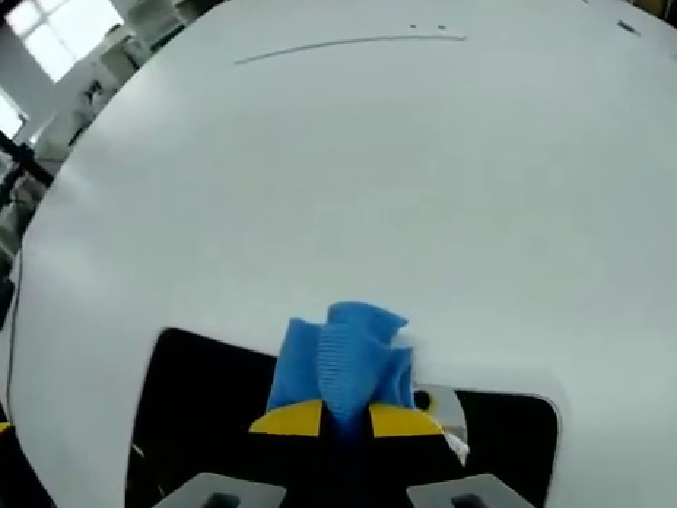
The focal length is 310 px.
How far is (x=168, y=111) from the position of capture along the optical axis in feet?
1.12

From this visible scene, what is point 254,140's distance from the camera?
24.5 centimetres

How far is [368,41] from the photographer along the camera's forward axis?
11.61 inches

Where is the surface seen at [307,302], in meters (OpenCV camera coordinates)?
(-0.017, 0.026, 0.164)

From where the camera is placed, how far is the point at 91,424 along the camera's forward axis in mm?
158

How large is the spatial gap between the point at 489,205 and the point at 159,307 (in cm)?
22.6

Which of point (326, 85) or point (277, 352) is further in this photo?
point (326, 85)

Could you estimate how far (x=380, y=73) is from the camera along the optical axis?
0.828 ft

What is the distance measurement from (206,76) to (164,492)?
1.575 feet

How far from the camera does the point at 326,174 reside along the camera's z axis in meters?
0.20

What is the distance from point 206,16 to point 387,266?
1.02 metres

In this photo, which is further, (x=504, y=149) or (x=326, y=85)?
(x=326, y=85)

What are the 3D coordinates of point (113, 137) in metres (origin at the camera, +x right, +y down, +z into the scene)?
(-0.368, -0.197, 0.380)

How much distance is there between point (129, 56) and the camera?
9.414 ft

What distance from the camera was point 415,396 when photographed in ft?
0.40

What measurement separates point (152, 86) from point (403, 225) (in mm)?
560

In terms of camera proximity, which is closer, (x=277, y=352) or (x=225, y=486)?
(x=225, y=486)

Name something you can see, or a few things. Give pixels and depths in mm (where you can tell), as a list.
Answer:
- cloth [342,361]: 107 mm
- mirror [203,412]
